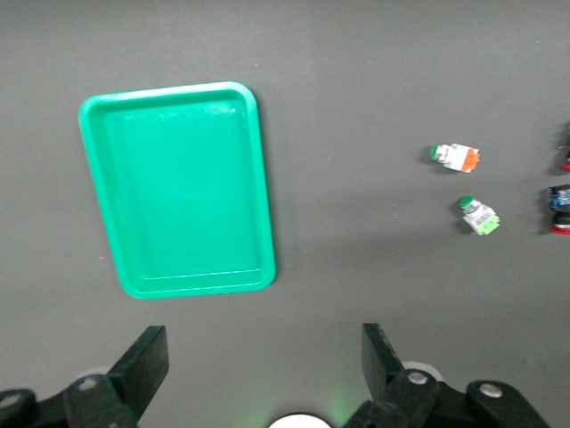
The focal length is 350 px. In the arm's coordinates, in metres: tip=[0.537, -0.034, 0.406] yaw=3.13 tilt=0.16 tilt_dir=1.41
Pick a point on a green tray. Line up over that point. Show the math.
Green tray: pixel (175, 155)
Where the gripper would land: (287, 193)
Error right in the image ≈ -0.177 m
Error up in the image ≈ 0.063 m
Image right, in the arm's axes = (cos(yaw), sin(yaw)) = (cos(3.13), sin(3.13)) = (-1.000, 0.012)
Image up, in the arm's axes = (-sin(yaw), cos(yaw)) = (-0.012, -1.000)
Move = error right × image right + error up × image up = -0.177 × (-1.000, 0.012) + 0.063 × (-0.012, -1.000) = (0.176, -0.065) m
Target = tip + move = (0.537, -0.034) + (0.176, -0.065) = (0.713, -0.099) m
Length of the move = √(0.176² + (-0.065)²) = 0.188 m
Lined up before moving (within 0.02 m)? 0.188 ≥ 0.02, so no
